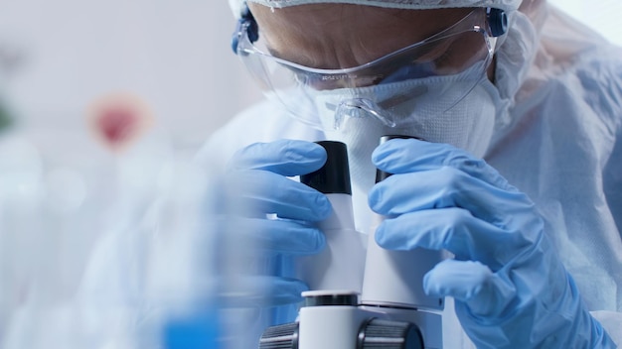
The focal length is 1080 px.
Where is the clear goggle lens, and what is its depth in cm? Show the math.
Position in the image: (380, 73)
Edge pixels: (260, 85), (489, 63)
Size in the image = sqrt((489 - 260)**2 + (85 - 63)**2) = 230 px
Physical size ~ 14.1 cm
Distance from the camera = focal length * physical size / size in the image = 1080 * 14.1 / 230 = 66.2 cm
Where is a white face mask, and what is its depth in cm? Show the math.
Position in the image: (417, 122)
Edge pixels: (324, 126), (495, 108)
Size in the image = sqrt((495 - 324)**2 + (126 - 108)**2) = 172 px
Physical size ~ 10.8 cm
Distance from the camera = focal length * physical size / size in the image = 1080 * 10.8 / 172 = 67.8 cm
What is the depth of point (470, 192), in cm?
59.2
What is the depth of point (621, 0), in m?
0.820
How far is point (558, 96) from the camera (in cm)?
75.7
